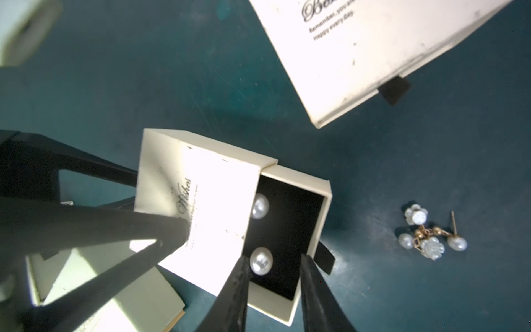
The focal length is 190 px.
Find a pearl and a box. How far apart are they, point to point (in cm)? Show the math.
Pearl: pixel (260, 261), depth ≈ 10.3 cm
Box: pixel (202, 178), depth ≈ 10.4 cm
Offset in the image plane ≈ 5.4 cm
Depth offset = 10.4 - 10.3 = 0.1 cm
Straight-line distance = √(offset in the image plane² + depth offset²) = √(5.4² + 0.1²) = 5.4 cm
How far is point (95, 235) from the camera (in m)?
0.077
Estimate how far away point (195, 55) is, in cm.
14.2
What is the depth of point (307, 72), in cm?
8.4
